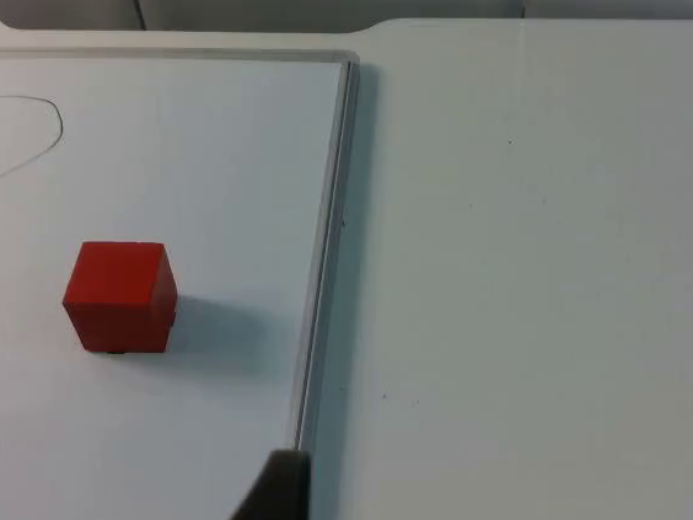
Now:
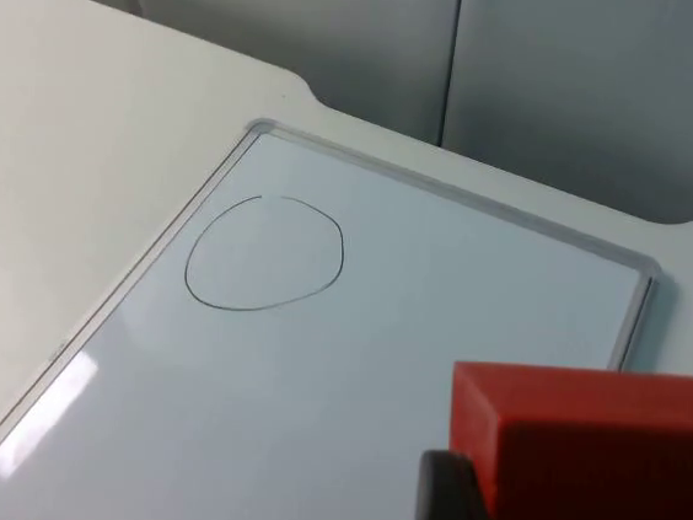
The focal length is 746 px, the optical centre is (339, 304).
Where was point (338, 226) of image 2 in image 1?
[52, 104]
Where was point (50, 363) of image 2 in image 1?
out of view
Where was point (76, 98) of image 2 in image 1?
out of view
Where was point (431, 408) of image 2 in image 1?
[180, 206]
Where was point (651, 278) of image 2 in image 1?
[350, 62]
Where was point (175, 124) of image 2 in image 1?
out of view
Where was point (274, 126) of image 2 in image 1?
out of view
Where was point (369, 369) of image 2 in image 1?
[112, 196]
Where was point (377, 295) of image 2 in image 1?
[106, 142]
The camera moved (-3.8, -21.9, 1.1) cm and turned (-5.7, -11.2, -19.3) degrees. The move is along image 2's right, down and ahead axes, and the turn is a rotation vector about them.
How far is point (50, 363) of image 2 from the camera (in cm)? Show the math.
Same point in image 1: out of view, so can't triangulate
Depth ~ 57.0 cm
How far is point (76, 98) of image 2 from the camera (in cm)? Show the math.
Same point in image 1: out of view, so can't triangulate
Depth ~ 75.2 cm
